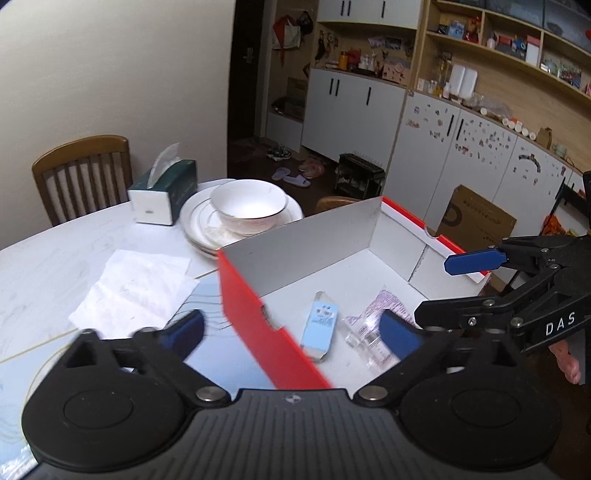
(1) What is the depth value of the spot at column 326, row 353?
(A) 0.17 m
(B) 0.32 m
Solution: B
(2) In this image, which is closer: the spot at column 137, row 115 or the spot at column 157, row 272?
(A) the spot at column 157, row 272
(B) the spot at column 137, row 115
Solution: A
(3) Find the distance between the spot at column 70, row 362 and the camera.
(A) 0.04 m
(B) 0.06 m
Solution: B
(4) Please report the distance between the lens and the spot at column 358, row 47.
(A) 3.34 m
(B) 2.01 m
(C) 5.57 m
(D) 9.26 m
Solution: B
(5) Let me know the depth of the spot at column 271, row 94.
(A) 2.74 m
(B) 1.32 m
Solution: A
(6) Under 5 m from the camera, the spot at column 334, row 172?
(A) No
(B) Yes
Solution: B
